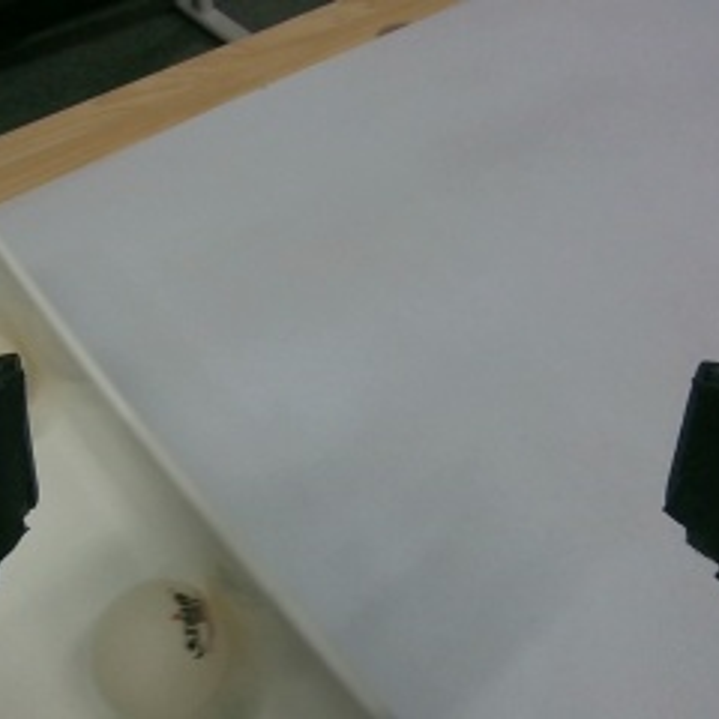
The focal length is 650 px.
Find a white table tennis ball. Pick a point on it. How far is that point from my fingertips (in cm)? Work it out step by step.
Where the fingertips would meet: at (346, 403), depth ≈ 11.4 cm
White table tennis ball: at (166, 642), depth ≈ 19.9 cm
Forward = object depth − fingertip depth = 19.9 − 11.4 = 8.5 cm
Right of the fingertips ≈ -4.8 cm
Down from the fingertips ≈ 7.9 cm
Distance = √(forward² + right² + down²) = √(8.5² + (-4.8)² + 7.9²) = 12.6 cm
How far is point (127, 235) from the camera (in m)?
0.343
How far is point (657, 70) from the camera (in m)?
0.433
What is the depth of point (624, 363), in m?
0.285
